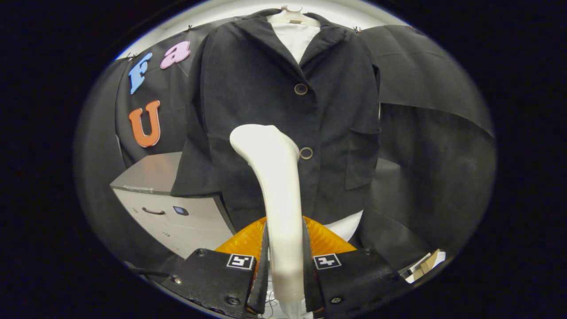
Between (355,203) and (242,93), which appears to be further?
(355,203)

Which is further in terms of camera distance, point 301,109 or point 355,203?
point 355,203

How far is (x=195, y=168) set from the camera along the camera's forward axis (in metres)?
0.256

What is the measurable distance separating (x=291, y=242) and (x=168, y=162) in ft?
1.696

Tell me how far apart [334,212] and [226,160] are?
0.254 m

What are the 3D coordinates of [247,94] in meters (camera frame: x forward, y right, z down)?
(0.189, -0.060, -0.118)

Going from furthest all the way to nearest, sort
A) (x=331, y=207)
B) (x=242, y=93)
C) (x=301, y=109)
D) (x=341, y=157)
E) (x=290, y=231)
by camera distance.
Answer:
(x=331, y=207) → (x=341, y=157) → (x=301, y=109) → (x=242, y=93) → (x=290, y=231)

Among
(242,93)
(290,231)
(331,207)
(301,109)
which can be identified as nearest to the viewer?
(290,231)

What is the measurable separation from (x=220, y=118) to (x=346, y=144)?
0.224m

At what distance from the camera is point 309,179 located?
0.248 m

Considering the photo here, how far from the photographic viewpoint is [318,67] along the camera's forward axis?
0.193 m

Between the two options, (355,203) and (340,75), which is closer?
(340,75)

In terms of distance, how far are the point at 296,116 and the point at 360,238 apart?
123.8cm

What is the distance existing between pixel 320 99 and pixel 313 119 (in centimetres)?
4.4

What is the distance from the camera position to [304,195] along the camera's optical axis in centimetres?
25.1

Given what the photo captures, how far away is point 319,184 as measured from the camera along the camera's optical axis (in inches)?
10.40

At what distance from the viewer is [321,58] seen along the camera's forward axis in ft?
0.610

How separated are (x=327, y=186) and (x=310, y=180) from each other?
0.046 meters

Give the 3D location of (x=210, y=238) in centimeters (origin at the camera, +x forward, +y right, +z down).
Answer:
(32.3, -23.3, 26.7)

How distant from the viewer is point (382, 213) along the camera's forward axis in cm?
75.9

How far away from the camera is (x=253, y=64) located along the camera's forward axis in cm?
16.9

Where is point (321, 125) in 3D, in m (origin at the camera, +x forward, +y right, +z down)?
(0.232, 0.058, -0.070)

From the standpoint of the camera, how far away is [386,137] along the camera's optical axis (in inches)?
28.46
